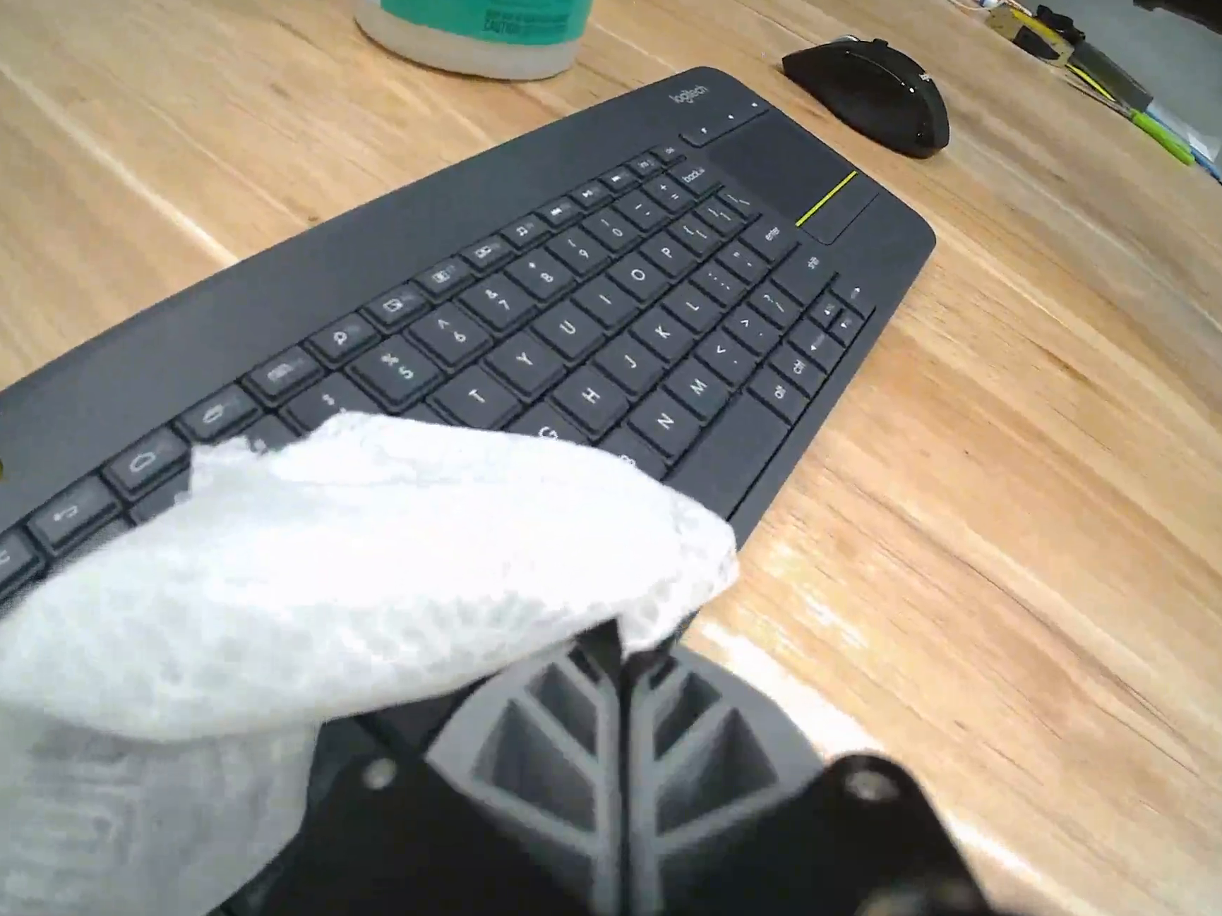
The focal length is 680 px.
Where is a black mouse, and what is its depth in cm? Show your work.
Location: (866, 82)
Edge pixels: (813, 47), (948, 137)
Size in the image = sqrt((948 - 813)^2 + (137 - 47)^2) = 162 px
Actual size ≈ 9.4 cm
Distance from the camera = focal length * actual size / size in the image = 680 * 9.4 / 162 = 39.5 cm
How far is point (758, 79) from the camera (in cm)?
38.2
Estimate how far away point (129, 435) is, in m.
0.126
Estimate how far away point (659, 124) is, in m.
0.265
